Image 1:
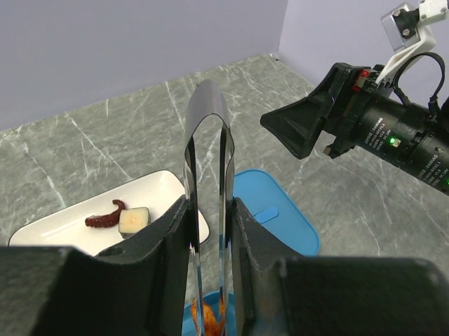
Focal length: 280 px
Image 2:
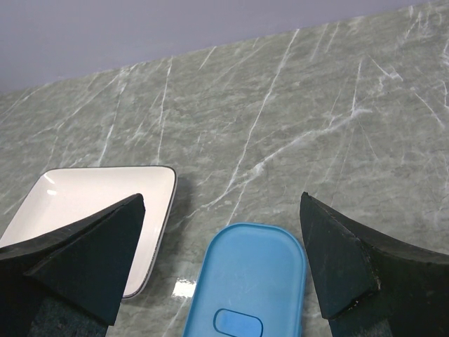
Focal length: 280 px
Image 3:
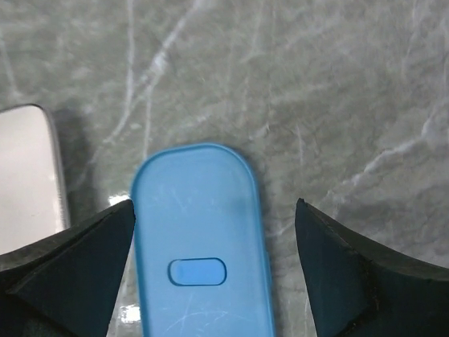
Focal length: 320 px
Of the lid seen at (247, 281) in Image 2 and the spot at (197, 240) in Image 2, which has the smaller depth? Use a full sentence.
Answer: Looking at the lid seen at (247, 281) in Image 2 and the spot at (197, 240) in Image 2, the camera sits closer to the lid seen at (247, 281) in Image 2.
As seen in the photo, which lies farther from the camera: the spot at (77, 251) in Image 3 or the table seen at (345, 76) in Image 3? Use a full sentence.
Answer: Between the spot at (77, 251) in Image 3 and the table seen at (345, 76) in Image 3, the one lying at greater depth is the table seen at (345, 76) in Image 3.
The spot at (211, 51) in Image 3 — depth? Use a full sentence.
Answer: The camera is separated from the spot at (211, 51) in Image 3 by 24.6 centimetres.
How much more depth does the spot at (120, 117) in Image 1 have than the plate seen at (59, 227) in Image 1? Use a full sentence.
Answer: The front-to-back separation from the plate seen at (59, 227) in Image 1 back to the spot at (120, 117) in Image 1 is 19.1 centimetres.
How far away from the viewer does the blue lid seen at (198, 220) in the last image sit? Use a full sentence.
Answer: The blue lid seen at (198, 220) in the last image has a depth from the camera of 23.5 centimetres.
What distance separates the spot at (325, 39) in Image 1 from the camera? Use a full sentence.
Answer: The spot at (325, 39) in Image 1 has a depth from the camera of 69.5 centimetres.
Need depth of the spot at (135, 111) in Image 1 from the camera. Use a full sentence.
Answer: The range from the camera to the spot at (135, 111) in Image 1 is 60.6 centimetres.
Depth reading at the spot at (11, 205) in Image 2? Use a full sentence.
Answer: The depth at the spot at (11, 205) in Image 2 is 45.6 centimetres.
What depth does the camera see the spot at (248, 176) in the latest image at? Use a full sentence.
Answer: Seen from the camera, the spot at (248, 176) in the latest image lies at a depth of 22.3 centimetres.
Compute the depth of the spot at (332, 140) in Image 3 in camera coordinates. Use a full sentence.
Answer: From where the picture was taken, the spot at (332, 140) in Image 3 is about 21.8 centimetres away.
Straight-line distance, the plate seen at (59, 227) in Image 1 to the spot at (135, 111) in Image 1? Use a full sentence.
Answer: The 3D distance between the plate seen at (59, 227) in Image 1 and the spot at (135, 111) in Image 1 comes to 30.1 centimetres.
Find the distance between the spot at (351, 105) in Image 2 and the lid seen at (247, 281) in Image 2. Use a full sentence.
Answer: The direct distance between the spot at (351, 105) in Image 2 and the lid seen at (247, 281) in Image 2 works out to 24.1 centimetres.
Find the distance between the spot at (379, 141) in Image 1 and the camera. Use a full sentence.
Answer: The depth of the spot at (379, 141) in Image 1 is 27.1 centimetres.
